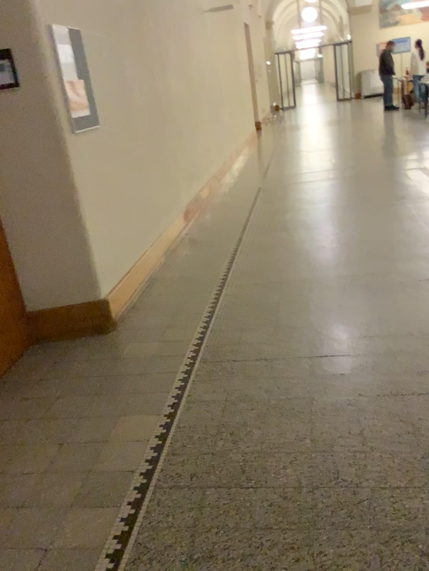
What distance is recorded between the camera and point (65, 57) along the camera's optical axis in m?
3.49

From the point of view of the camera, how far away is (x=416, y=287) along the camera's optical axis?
3.60 m

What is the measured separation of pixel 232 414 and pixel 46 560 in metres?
0.99

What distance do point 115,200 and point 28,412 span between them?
1.84 m

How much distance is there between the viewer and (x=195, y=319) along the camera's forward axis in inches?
142

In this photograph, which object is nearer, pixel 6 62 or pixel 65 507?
pixel 65 507

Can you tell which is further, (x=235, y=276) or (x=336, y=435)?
(x=235, y=276)

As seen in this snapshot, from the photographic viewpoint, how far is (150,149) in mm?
4997

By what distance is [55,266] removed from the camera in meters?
3.50

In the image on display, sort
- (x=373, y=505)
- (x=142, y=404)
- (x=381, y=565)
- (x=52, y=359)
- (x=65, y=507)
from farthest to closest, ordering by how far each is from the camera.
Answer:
(x=52, y=359) → (x=142, y=404) → (x=65, y=507) → (x=373, y=505) → (x=381, y=565)

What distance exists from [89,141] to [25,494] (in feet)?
7.59

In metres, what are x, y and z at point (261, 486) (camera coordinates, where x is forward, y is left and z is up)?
(2.05, -0.17, -0.74)

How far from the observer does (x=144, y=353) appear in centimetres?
324

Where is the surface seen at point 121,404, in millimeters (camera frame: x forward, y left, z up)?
(2743, 457, -583)

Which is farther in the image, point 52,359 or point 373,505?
point 52,359

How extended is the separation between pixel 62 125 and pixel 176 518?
2309 millimetres

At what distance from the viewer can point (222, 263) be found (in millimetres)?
4578

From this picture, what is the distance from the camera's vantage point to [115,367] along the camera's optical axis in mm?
3129

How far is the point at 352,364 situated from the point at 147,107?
3217mm

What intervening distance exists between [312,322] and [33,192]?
182 cm

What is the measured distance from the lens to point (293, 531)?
1818mm

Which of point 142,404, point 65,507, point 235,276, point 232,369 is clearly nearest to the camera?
point 65,507

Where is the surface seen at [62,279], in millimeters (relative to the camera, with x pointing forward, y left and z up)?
(3543, 958, 37)
